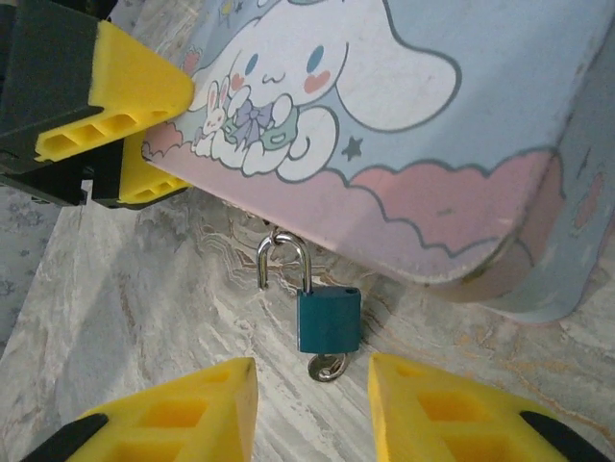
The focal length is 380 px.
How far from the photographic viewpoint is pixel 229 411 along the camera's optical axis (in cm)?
6.7

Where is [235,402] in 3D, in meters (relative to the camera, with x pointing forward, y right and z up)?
(0.072, -0.014, -0.033)

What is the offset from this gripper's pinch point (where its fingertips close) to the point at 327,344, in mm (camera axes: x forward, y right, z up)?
(45, 6, -6)

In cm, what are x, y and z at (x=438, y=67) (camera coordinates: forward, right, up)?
(7.0, 2.4, 3.0)

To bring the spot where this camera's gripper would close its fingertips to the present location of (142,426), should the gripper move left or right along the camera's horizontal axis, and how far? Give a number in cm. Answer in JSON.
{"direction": "left", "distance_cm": 2.9}

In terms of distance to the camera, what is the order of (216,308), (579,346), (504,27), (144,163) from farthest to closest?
(216,308), (144,163), (579,346), (504,27)

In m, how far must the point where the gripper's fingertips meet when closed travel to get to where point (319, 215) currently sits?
0.041

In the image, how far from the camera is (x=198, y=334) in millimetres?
228

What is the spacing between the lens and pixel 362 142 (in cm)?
7.7

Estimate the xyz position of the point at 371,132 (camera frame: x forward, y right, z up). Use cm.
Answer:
(7.6, 1.3, 2.0)

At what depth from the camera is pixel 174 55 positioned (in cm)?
41.8

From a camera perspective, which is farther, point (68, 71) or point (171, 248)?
point (171, 248)

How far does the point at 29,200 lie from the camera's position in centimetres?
57.3

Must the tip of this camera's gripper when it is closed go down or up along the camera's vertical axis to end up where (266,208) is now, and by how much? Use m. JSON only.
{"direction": "up", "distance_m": 0.041}

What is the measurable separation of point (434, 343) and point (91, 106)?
0.470ft

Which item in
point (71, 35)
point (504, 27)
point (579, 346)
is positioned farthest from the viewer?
point (71, 35)

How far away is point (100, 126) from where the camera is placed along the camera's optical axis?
0.140 metres

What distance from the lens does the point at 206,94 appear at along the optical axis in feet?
0.468

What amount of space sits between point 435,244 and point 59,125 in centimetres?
13.0

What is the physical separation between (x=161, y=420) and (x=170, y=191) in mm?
139

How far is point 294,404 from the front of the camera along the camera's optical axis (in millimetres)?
164

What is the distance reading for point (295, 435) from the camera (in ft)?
0.520

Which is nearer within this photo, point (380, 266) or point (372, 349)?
point (380, 266)

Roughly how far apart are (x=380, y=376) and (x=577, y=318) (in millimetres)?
68

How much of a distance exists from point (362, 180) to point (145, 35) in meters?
0.592

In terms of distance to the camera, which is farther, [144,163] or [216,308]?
[216,308]

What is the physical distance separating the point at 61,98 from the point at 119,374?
0.745 ft
